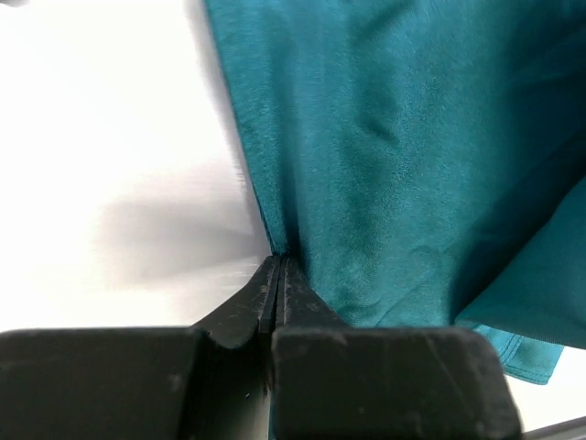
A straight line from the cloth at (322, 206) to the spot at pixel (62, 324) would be 0.115 m long.
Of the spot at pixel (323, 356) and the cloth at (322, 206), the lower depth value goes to the spot at pixel (323, 356).
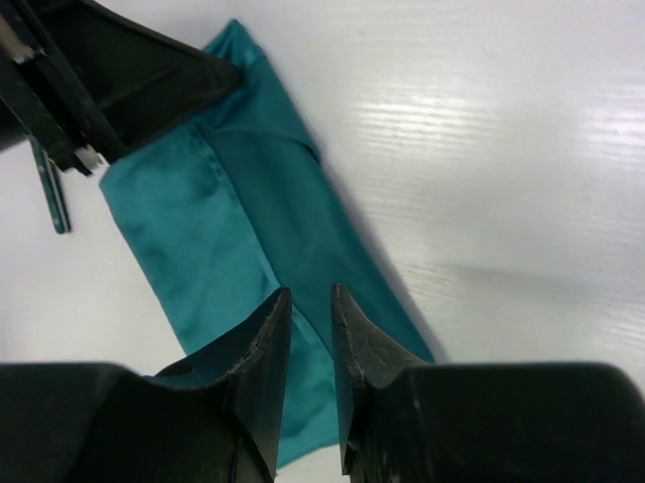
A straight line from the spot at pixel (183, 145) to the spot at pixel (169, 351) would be 0.163 m long.
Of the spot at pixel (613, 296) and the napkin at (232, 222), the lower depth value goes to the spot at pixel (613, 296).
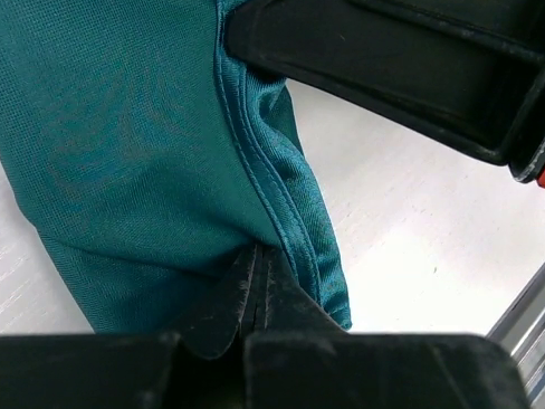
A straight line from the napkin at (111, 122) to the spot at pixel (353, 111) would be 0.088 m long.
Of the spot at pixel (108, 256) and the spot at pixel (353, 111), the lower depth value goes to the spot at pixel (108, 256).
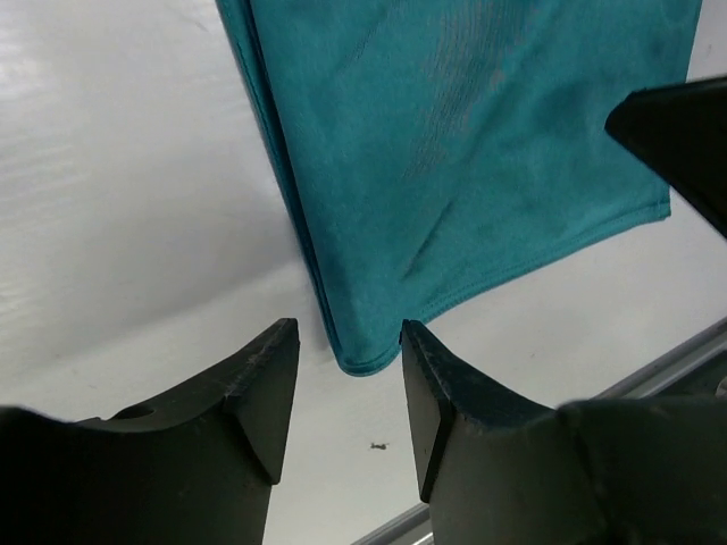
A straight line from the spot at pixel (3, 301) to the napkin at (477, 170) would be 0.188 m long.
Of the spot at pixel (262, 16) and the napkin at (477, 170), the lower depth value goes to the spot at pixel (262, 16).
